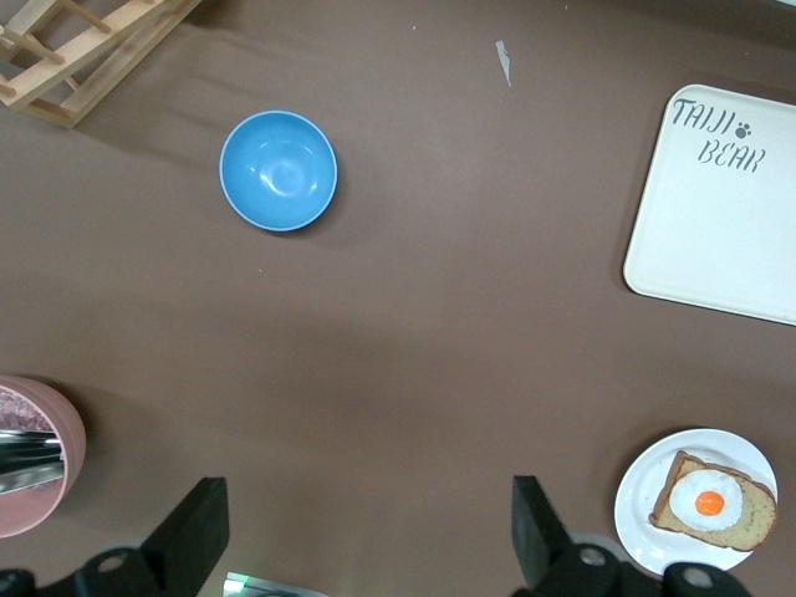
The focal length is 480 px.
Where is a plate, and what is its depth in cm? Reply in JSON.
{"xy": [651, 546], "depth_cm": 67.2}
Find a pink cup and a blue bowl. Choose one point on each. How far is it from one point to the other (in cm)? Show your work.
Pink cup: pixel (26, 509), depth ≈ 59.1 cm
Blue bowl: pixel (277, 164), depth ≈ 58.2 cm
Offset in the image plane ≈ 52.5 cm
Depth offset = 59.1 - 58.2 = 0.9 cm
Total distance = √(offset in the image plane² + depth offset²) = √(52.5² + 0.9²) = 52.5 cm
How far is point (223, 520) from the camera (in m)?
0.15
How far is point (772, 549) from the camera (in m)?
0.69
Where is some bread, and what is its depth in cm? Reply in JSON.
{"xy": [750, 531], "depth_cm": 61.7}
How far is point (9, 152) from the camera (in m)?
0.59
